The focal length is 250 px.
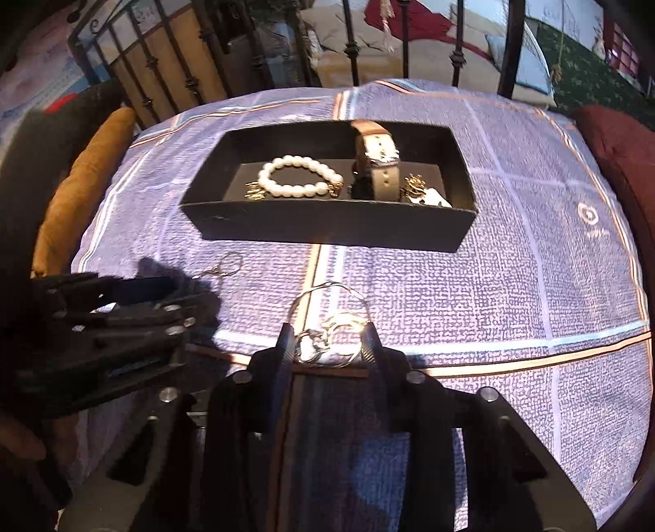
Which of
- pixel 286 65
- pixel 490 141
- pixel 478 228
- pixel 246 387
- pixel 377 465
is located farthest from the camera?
pixel 286 65

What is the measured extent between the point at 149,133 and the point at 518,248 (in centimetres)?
57.5

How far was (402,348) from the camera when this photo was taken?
0.13m

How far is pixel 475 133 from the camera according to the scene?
0.692ft

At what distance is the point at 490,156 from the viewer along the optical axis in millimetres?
193

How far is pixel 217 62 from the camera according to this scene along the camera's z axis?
44.4 cm

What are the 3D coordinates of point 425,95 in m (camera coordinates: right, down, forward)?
(0.130, -0.222, 0.255)

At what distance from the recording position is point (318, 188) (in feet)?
0.62

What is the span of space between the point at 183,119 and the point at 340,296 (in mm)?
407

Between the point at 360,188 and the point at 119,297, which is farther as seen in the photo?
the point at 360,188

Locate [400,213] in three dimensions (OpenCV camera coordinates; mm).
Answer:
(42, -29, 134)

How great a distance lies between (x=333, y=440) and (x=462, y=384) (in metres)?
0.07

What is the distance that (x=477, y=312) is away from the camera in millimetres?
130

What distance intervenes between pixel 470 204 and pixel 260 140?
18.2 centimetres

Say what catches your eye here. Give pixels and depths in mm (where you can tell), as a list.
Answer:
- black tray [327, 233]: 162 mm
- watch [378, 163]: 136 mm
- gold-stone ring [331, 332]
- pearl bracelet [296, 177]

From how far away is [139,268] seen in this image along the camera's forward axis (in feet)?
0.60

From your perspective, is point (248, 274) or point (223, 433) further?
point (248, 274)

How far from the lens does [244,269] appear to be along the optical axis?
17.1 cm
